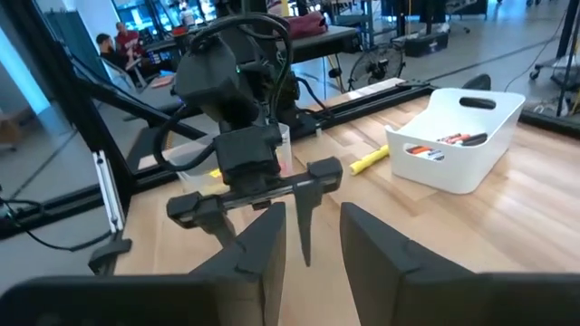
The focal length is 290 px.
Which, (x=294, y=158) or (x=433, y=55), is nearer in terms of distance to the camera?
(x=294, y=158)

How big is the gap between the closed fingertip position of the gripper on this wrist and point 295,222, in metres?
0.323

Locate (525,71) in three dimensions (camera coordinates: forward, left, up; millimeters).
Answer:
(2790, -2278, 887)

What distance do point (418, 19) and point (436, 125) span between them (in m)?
4.549

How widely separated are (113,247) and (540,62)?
12.573 feet

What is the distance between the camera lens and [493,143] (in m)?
0.382

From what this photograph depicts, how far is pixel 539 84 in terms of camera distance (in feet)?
8.261

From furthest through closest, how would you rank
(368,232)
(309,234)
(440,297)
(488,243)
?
(488,243) > (309,234) > (368,232) > (440,297)

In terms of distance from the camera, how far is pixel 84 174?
9.234 ft

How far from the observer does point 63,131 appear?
4280 mm

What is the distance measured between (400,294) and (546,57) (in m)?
4.027

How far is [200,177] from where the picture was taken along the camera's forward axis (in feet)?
1.458

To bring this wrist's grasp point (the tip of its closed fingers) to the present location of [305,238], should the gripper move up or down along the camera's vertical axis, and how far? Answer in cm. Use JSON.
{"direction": "down", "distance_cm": 5.6}

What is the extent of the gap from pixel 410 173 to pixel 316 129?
25.2 centimetres

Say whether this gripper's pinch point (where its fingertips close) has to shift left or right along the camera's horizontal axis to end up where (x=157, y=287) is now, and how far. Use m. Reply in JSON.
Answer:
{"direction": "left", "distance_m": 0.026}

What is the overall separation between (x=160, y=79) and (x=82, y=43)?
411.1cm

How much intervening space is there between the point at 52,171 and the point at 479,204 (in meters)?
3.818

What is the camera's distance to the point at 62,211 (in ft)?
1.839

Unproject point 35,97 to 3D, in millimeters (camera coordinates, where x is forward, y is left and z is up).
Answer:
(4552, 3936, 1051)

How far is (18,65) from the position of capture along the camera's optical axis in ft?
14.283

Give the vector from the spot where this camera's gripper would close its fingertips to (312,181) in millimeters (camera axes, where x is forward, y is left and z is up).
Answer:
(187, -14, 1)

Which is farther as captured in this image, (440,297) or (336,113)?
(336,113)

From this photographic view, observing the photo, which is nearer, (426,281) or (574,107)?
(426,281)

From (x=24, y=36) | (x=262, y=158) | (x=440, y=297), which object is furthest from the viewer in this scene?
(x=24, y=36)

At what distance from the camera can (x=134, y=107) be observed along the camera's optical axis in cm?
53.2

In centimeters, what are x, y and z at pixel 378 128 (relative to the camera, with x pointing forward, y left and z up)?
(62.5, -19.3, 7.7)

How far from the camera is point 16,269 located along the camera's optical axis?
1766mm
